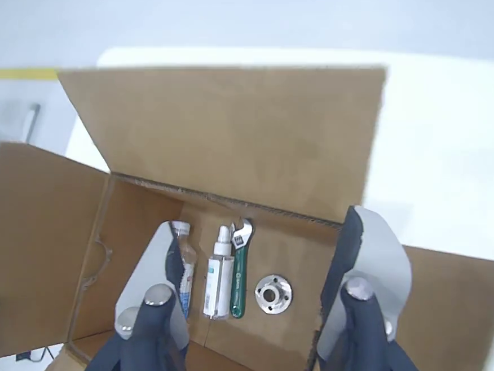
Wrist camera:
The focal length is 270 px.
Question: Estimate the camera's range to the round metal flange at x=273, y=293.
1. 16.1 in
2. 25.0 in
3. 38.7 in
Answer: 1

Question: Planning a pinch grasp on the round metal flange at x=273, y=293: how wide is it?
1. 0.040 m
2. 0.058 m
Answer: 2

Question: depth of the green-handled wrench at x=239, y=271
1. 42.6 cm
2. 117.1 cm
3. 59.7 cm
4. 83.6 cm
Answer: 1

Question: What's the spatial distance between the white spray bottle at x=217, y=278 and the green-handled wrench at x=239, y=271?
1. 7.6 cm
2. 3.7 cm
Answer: 2

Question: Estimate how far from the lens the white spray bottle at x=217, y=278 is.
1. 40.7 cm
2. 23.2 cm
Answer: 1

